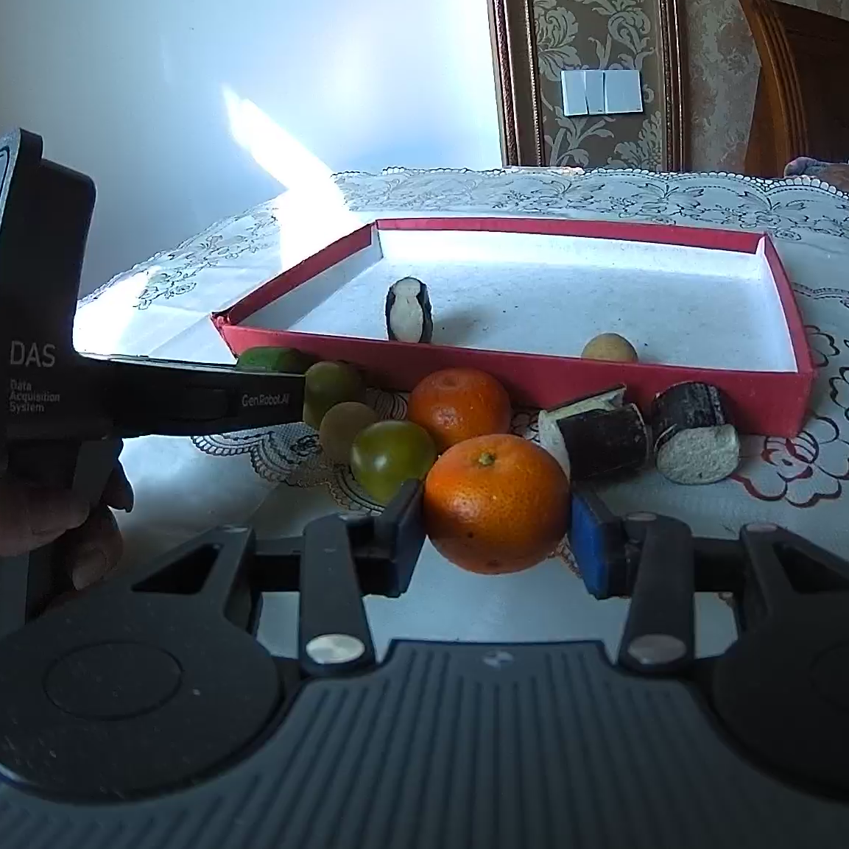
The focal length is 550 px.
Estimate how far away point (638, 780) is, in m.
0.037
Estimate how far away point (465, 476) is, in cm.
12.8
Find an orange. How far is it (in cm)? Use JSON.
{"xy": [494, 495], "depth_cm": 12.4}
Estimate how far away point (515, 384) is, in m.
0.244
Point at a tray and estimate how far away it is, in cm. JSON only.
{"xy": [522, 291], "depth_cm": 37.2}
